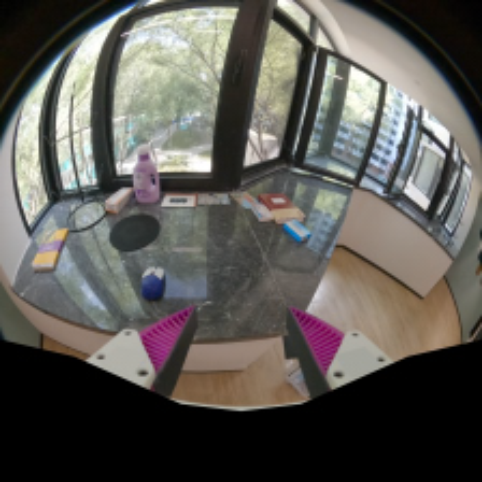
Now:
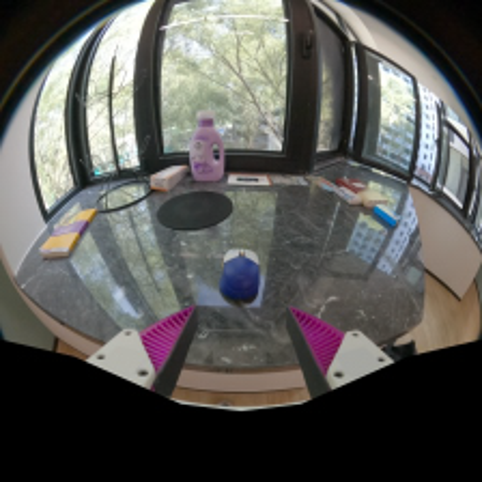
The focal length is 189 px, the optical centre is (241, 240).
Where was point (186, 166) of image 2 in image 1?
[132, 189]
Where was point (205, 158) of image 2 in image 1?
[144, 185]
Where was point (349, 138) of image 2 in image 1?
[293, 147]
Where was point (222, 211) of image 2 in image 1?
[152, 234]
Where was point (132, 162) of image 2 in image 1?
[92, 180]
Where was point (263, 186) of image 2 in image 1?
[188, 207]
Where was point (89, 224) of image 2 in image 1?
[64, 243]
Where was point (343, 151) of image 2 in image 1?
[285, 159]
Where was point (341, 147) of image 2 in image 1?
[283, 155]
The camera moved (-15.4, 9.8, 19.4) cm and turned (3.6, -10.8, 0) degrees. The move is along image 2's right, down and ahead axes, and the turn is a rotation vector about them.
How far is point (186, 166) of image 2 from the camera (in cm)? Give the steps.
Match in image 1: (132, 189)
Lens distortion: too large to triangulate
Depth ≈ 70.8 cm
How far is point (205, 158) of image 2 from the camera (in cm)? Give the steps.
Match in image 1: (144, 185)
Lens distortion: too large to triangulate
Depth ≈ 61.2 cm
